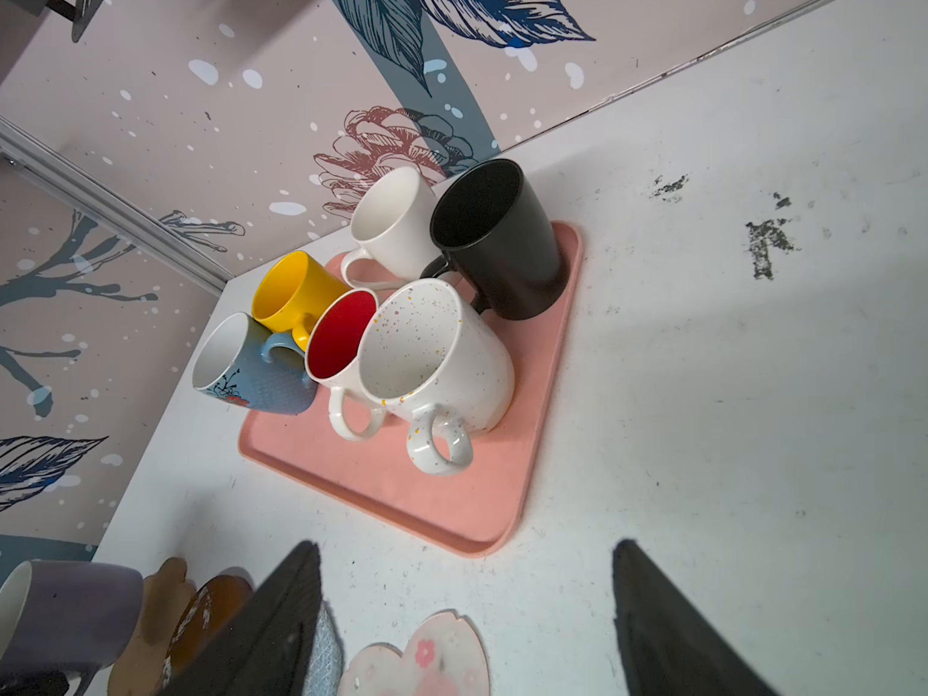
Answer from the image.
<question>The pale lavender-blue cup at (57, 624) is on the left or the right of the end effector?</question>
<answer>left</answer>
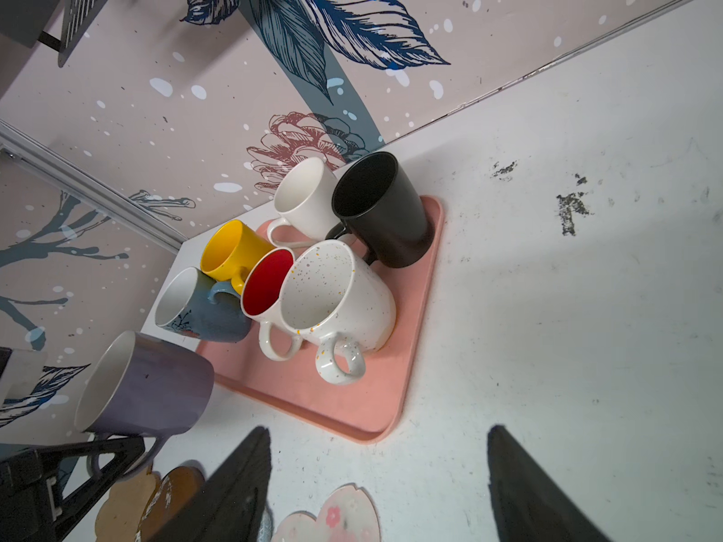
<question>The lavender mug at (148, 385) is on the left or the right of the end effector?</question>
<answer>left</answer>
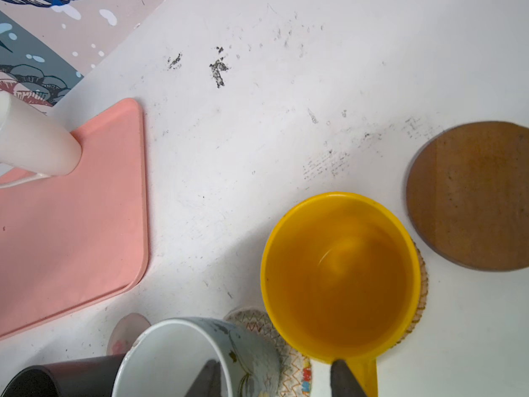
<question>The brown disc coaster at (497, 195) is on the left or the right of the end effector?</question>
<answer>right</answer>
